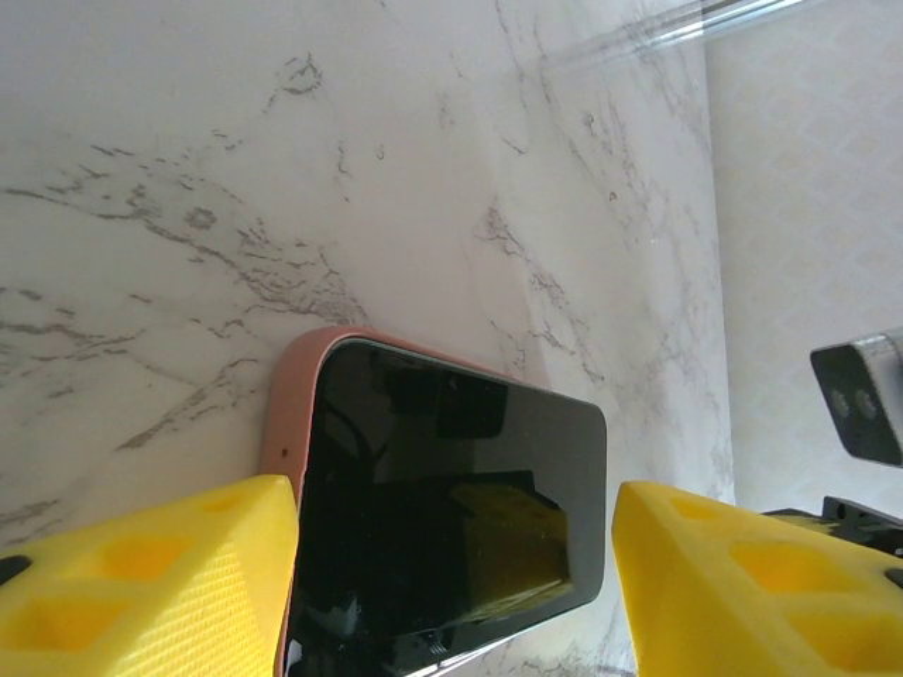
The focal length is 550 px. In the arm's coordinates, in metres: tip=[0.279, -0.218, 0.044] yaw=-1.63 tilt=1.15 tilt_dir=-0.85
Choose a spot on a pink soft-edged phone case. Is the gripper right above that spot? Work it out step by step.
Pink soft-edged phone case: at (287, 409)
Spot straight below the gripper: (356, 498)
Error right in the picture ≈ -0.013 m
Error up in the picture ≈ 0.017 m
Picture right, in the arm's axes = (cos(yaw), sin(yaw)) = (cos(-1.63), sin(-1.63)) = (-0.059, -0.998)
Picture up, in the arm's axes = (-sin(yaw), cos(yaw)) = (0.998, -0.059)
Move = error right × picture right + error up × picture up = -0.013 × (-0.059, -0.998) + 0.017 × (0.998, -0.059) = (0.018, 0.012) m
New position = tip + move = (0.279, -0.218) + (0.018, 0.012) = (0.297, -0.206) m
Distance to move = √(0.018² + 0.012²) = 0.022 m
Lined up (within 0.02 m)? 0.022 ≥ 0.02, so no
